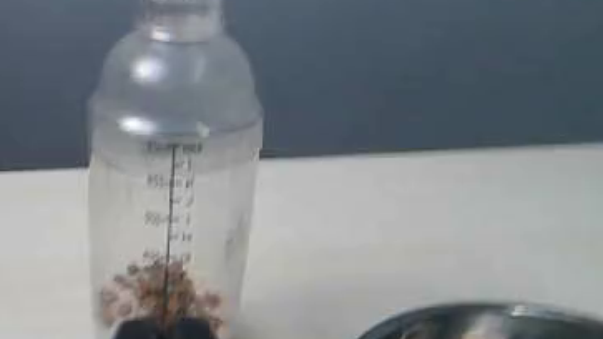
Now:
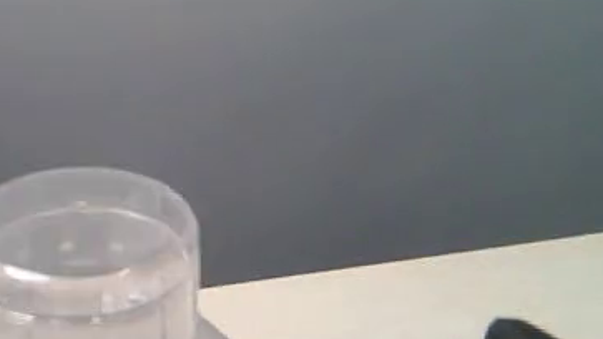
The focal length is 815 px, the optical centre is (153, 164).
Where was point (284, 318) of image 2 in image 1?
[279, 185]
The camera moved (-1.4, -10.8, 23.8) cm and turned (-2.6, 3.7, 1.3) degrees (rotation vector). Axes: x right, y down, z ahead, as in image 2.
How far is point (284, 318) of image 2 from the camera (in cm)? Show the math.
Match in image 1: (279, 185)
Lens distortion: small
Corrected for the turn = (279, 185) rotated by (2.6, -3.7, -1.3) degrees = (226, 146)
Parallax in y = 146 - 318 = -172 px
Pixels from centre = 146 - 164 = -18 px
Depth = (focal length * move down - pixels from centre * move ahead) / parallax = (815 * (-10.8) - (-18) * 23.8) / (-172) = (-8802 - (-428.4)) / (-172) = -8373.6 / (-172) = 48.7 cm
